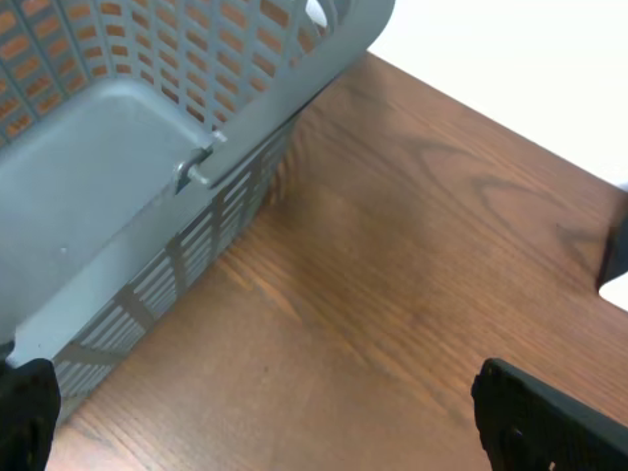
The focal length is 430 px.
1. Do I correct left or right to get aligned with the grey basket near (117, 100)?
left
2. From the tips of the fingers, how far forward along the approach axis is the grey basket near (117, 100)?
About 16.3 in.
